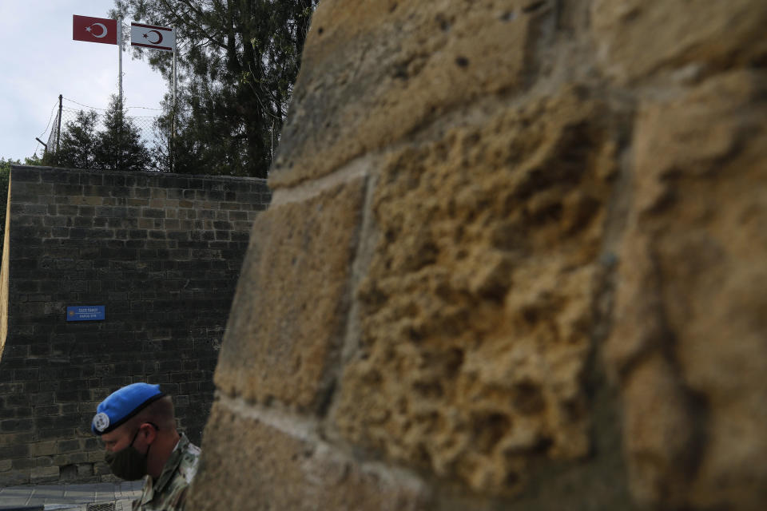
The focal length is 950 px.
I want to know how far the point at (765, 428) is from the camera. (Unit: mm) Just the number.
1638
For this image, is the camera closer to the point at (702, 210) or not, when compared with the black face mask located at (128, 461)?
Yep
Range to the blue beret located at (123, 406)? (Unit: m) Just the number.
2.944
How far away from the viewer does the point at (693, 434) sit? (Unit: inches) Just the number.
65.1
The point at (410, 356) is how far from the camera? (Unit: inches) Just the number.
69.5
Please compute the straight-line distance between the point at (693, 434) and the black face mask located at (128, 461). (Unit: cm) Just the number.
183.1
